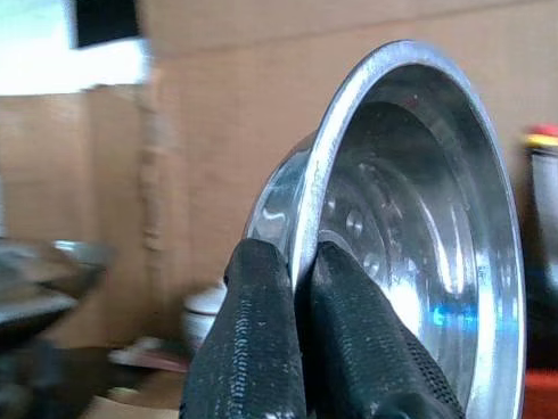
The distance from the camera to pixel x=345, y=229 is 16.9 cm.
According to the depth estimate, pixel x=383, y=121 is 16.3 cm from the camera.
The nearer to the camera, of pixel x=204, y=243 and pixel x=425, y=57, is pixel x=425, y=57.
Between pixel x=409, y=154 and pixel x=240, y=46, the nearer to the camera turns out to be pixel x=409, y=154.
